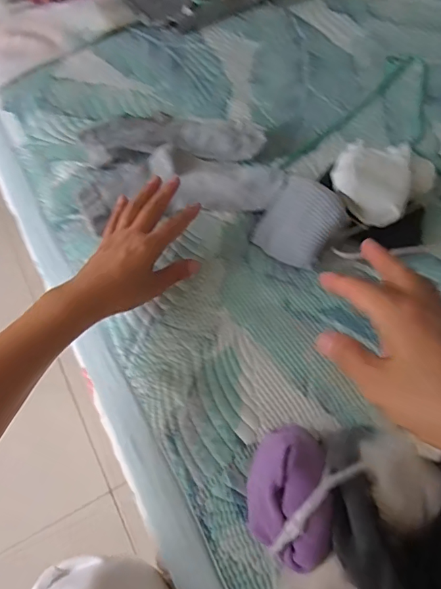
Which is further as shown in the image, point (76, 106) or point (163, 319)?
point (76, 106)

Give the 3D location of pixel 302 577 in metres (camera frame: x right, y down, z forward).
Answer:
(0.057, 0.198, 0.313)

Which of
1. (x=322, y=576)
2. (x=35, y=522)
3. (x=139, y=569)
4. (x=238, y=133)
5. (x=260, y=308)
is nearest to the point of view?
(x=322, y=576)

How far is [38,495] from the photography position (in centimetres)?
80.6

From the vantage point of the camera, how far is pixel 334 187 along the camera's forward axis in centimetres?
47.3

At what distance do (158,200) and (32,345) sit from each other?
0.186m

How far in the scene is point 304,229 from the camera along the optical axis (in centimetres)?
46.4

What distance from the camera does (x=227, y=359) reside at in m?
0.439

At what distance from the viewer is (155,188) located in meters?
0.473

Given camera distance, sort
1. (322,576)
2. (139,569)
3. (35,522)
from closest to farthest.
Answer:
(322,576) → (139,569) → (35,522)

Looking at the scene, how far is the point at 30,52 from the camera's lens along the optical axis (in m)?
0.703

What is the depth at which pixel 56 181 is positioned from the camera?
57.7 cm

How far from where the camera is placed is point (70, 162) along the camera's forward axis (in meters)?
0.583

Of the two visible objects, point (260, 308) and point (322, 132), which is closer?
point (260, 308)

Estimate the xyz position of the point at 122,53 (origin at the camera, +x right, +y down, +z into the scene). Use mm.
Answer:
(-150, -368, 683)

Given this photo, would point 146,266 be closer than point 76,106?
Yes

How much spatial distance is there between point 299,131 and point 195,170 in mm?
162

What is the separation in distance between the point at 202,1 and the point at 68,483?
2.819ft

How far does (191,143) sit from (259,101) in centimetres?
13.6

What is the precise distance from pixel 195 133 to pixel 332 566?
494 millimetres

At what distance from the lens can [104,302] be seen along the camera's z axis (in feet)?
1.323

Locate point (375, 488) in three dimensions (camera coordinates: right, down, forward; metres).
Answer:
(0.115, 0.144, 0.330)

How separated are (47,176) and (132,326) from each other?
261 millimetres
